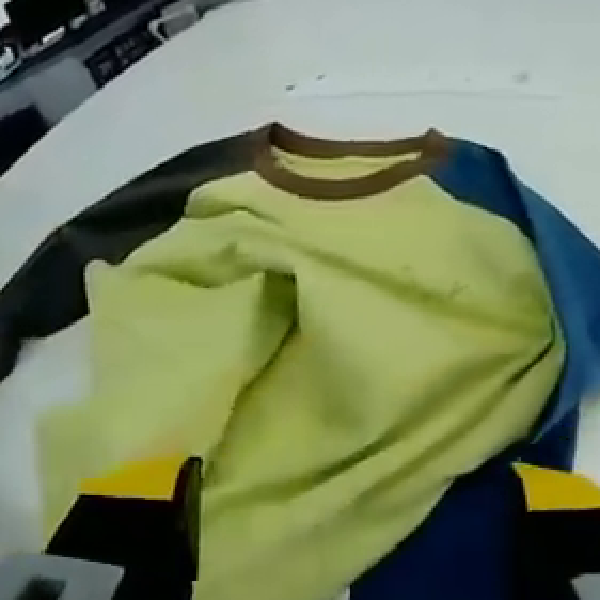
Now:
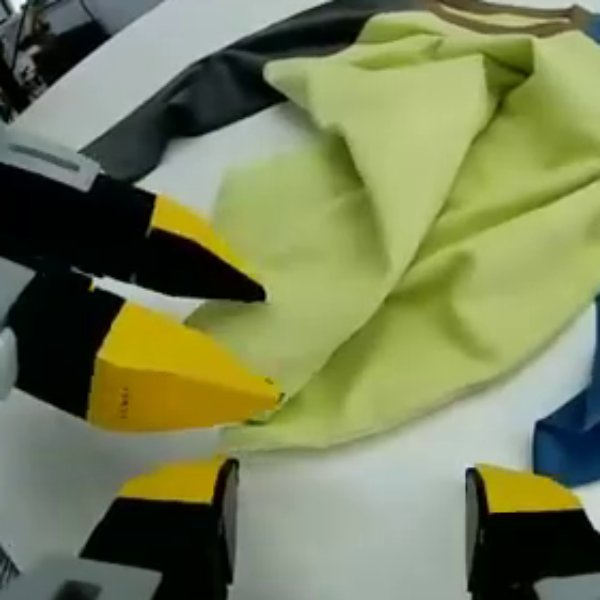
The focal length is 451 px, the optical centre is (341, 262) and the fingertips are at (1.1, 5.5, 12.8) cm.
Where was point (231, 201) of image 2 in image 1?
[46, 446]
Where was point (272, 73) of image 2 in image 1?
[88, 276]
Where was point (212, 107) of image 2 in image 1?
[59, 299]
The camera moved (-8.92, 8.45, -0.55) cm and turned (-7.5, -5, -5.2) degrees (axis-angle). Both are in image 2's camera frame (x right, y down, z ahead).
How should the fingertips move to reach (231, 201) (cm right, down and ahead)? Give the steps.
In image 1: (46, 446)
Lens distortion: too large to triangulate
Depth by eye ≈ 20.6 cm
Right of the camera ≈ -5.2 cm
Down from the camera ≈ -2.8 cm
Offset = (right, down, depth) - fingertips = (-5.2, -2.8, 20.6) - (1.1, 5.5, 12.8) = (-6.3, -8.3, 7.8) cm
Would the fingertips close on that exact spot? no
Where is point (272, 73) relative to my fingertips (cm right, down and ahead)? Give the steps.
In image 1: (88, 276)
Lens distortion: too large to triangulate
Depth by eye ≈ 26.1 cm
Right of the camera ≈ -4.3 cm
Down from the camera ≈ -11.8 cm
Offset = (right, down, depth) - fingertips = (-4.3, -11.8, 26.1) - (1.1, 5.5, 12.8) = (-5.4, -17.3, 13.3) cm
Would the fingertips close on that exact spot? no
